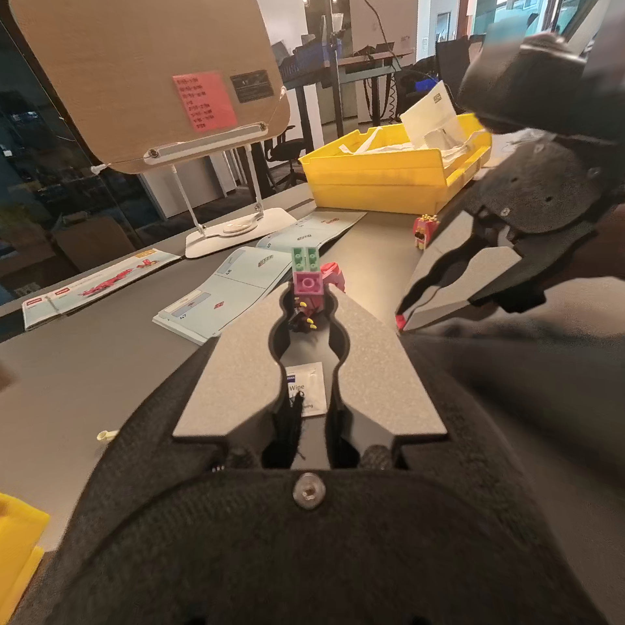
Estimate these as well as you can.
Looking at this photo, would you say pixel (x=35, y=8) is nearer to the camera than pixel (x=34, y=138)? Yes.
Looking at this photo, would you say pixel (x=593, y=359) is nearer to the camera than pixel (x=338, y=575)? No.
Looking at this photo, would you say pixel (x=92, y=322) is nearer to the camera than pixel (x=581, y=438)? No.
